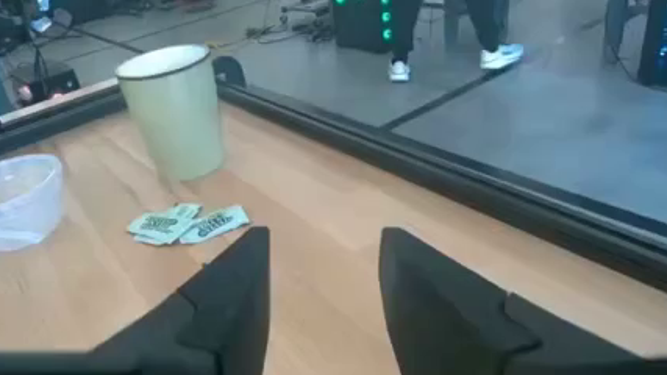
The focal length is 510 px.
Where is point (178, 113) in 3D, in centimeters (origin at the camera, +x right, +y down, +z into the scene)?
(-14.7, -7.0, 46.9)

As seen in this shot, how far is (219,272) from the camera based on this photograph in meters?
0.08

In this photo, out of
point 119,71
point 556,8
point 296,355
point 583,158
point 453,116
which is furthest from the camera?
point 556,8

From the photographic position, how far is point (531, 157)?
222.9cm

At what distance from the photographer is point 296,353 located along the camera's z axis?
0.30 metres

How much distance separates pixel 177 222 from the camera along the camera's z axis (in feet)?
1.44

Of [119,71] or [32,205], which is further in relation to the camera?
[119,71]

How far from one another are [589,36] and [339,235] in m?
3.44

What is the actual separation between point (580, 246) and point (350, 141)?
0.23m

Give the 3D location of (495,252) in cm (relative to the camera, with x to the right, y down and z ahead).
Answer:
(11.1, 4.5, 36.7)

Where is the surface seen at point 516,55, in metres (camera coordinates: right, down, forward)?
(1.123, -0.823, 3.279)

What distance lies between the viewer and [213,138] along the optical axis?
506mm

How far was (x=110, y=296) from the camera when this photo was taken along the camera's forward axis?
14.32 inches

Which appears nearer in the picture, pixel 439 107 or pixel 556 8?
pixel 439 107

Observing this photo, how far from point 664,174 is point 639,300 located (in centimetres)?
202.2

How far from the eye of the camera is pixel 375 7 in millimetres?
3544

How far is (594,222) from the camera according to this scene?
0.36 metres

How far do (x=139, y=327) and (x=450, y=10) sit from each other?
373.8cm

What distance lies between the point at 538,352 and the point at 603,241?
0.33 m

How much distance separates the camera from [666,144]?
2.22 m

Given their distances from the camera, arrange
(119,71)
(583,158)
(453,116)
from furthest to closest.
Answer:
(453,116), (583,158), (119,71)

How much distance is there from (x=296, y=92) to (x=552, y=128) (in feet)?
4.89

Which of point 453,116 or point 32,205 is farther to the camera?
point 453,116
